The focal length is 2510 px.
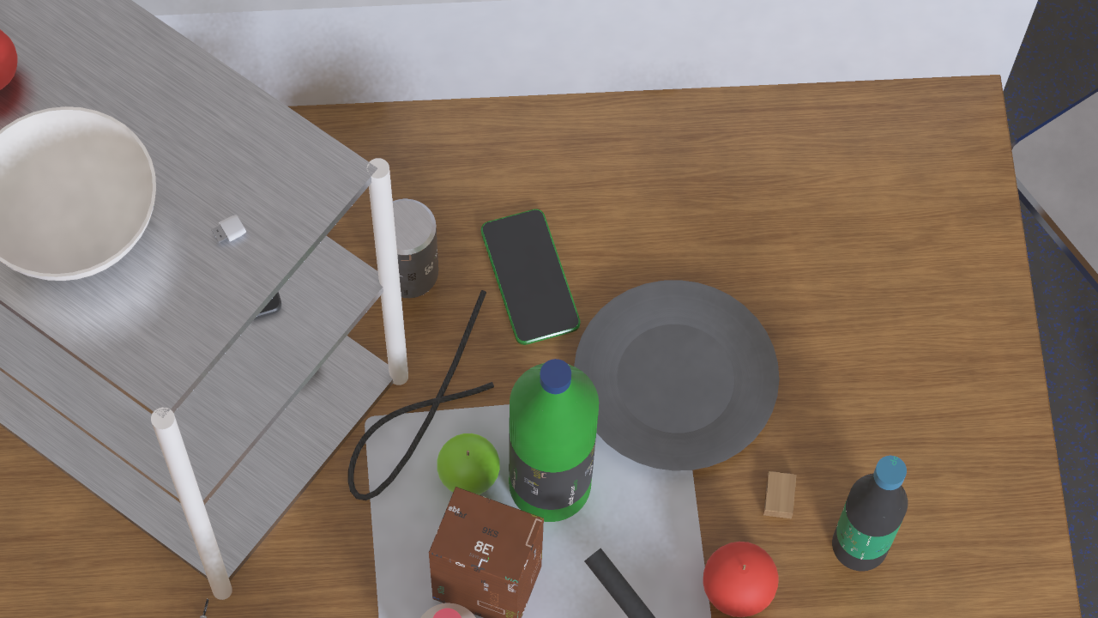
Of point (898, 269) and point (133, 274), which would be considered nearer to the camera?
point (133, 274)

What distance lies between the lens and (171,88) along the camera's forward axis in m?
2.289

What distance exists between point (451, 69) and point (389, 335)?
36.1 cm

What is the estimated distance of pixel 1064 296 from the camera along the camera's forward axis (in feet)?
12.261

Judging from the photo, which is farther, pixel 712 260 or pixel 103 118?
pixel 712 260

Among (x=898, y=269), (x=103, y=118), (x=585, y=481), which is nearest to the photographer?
(x=103, y=118)

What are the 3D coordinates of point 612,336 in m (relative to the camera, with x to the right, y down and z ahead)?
(0.069, 0.029, 2.731)

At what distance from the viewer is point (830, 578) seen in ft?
8.654

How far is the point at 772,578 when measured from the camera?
8.445ft

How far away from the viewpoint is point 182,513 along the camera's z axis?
2.641 m

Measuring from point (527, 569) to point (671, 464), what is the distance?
23.9 centimetres

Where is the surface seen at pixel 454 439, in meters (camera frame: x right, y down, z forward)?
(-0.100, 0.138, 2.636)

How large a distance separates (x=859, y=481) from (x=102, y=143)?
2.726 ft

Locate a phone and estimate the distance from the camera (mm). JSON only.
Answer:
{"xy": [530, 276], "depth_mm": 2761}

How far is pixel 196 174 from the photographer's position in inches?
88.76

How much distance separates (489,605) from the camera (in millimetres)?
2564

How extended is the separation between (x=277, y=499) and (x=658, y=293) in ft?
1.549

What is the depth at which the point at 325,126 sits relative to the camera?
9.318 feet

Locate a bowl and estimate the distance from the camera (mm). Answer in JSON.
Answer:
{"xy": [71, 192], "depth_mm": 2241}
